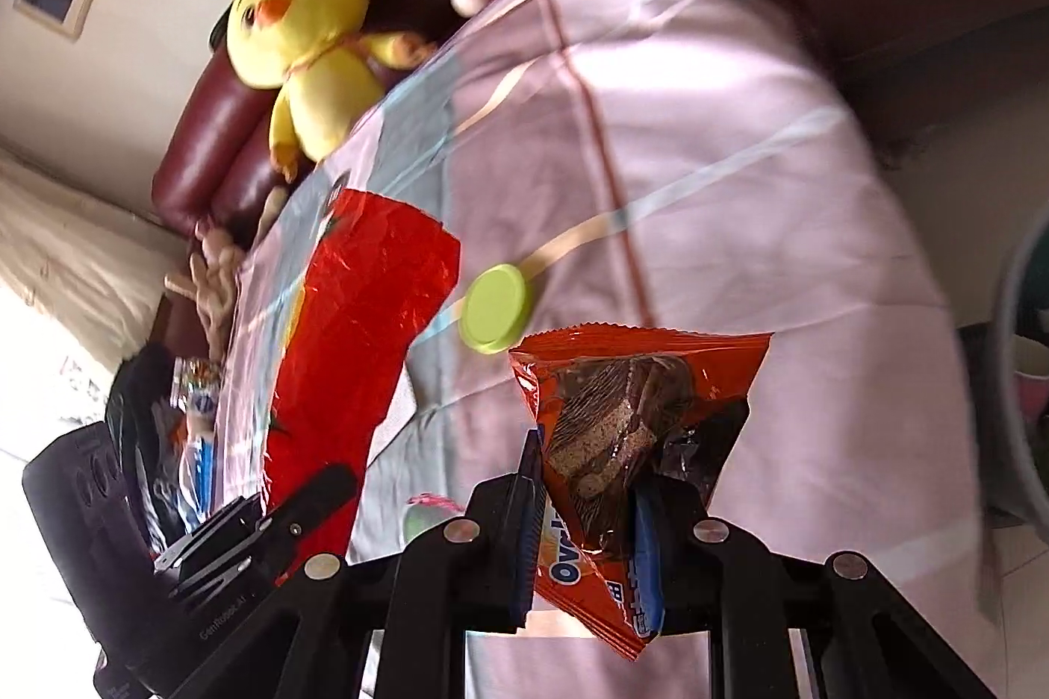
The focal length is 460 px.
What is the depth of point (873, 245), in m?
0.17
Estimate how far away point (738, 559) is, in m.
0.07
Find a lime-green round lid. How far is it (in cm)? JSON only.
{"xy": [494, 316], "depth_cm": 27.8}
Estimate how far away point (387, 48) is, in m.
0.63
